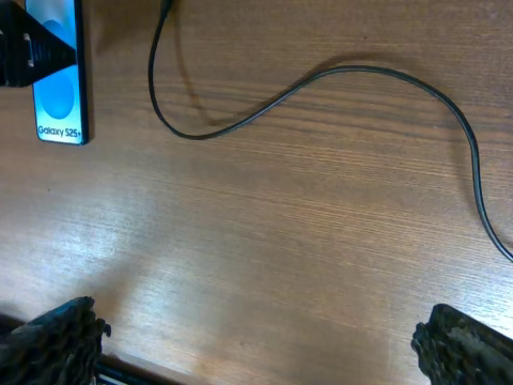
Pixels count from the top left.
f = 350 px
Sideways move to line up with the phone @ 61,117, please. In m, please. Probably 0.232 metres left.
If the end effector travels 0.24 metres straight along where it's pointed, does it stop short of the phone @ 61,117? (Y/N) Y
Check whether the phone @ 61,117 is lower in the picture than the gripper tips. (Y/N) N.
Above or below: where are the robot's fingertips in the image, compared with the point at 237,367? The robot's fingertips appear above the point at 237,367 in the image.
